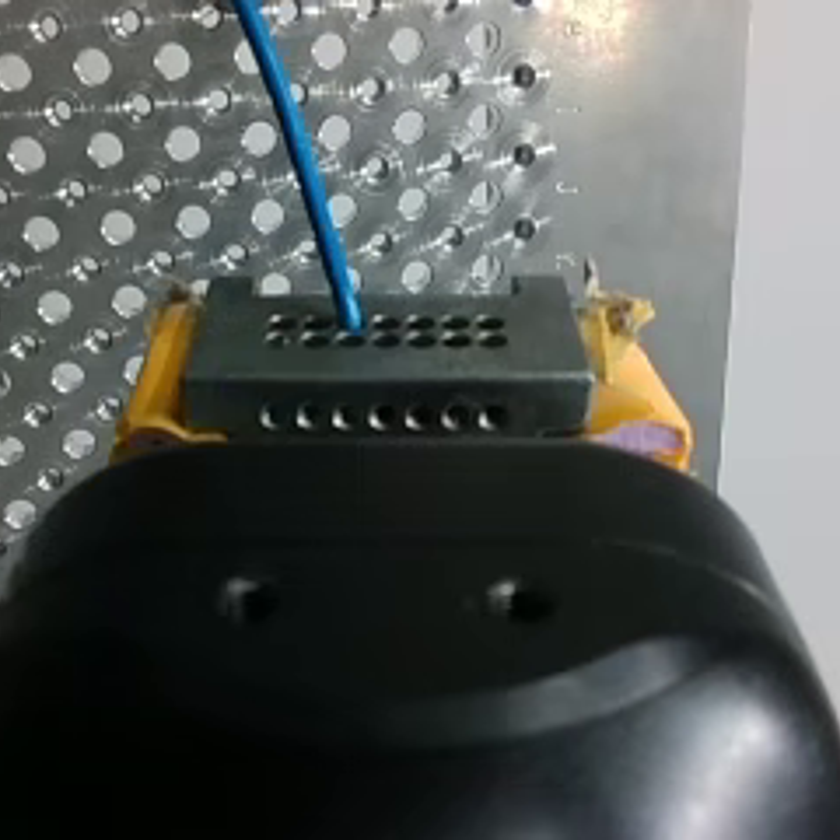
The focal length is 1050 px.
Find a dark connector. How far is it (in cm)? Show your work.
Position in the image: (383, 358)
Edges: (190, 358), (586, 358)
Apparent size = 586 - 190 = 396 px
True size ≈ 4.2 cm
Distance from the camera = focal length × true size / apparent size = 1050 × 4.2 / 396 = 11.1 cm
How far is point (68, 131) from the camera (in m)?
0.27
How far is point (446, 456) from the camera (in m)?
0.08
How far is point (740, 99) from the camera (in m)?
0.29
